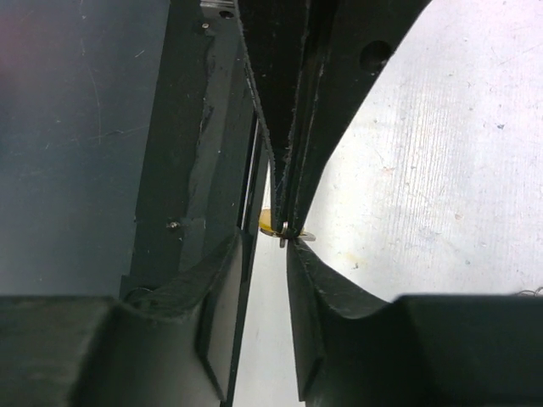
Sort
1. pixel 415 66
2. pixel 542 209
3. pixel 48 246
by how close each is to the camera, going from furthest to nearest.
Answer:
pixel 48 246 > pixel 415 66 > pixel 542 209

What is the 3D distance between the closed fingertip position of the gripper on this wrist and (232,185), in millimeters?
235

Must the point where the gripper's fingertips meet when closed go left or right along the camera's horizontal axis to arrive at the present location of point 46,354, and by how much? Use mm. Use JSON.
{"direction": "left", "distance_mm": 17}

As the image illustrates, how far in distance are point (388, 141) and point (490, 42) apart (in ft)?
0.440

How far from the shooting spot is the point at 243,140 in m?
0.380

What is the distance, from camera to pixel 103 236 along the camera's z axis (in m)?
0.416

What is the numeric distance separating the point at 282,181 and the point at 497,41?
329 mm

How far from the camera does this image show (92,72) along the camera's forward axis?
0.444 m

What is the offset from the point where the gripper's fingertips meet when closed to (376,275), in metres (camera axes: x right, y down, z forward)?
(0.108, 0.053, 0.179)

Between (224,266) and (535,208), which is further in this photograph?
(535,208)

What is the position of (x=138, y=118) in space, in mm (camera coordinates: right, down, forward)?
(-164, -106, 418)

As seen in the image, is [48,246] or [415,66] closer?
[415,66]

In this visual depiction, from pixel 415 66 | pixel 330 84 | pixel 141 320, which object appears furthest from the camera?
pixel 415 66

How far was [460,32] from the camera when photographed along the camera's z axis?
0.329 metres

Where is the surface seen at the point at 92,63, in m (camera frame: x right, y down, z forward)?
(-0.238, -0.188, 0.446)

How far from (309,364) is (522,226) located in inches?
12.45

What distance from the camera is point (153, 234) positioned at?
396mm

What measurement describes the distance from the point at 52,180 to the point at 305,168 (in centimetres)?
45.1

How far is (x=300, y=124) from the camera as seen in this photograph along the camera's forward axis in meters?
0.103

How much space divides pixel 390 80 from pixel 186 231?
27.7 centimetres

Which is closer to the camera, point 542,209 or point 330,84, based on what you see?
point 330,84

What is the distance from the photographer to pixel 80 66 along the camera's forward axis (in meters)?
0.451

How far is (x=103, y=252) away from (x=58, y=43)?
0.999 ft

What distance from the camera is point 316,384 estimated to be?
0.229ft

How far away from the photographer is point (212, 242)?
0.377m

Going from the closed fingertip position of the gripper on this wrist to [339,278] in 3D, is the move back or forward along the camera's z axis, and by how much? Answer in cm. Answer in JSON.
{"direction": "back", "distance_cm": 5.5}

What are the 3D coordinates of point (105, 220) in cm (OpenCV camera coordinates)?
(-20.6, 2.2, 41.7)
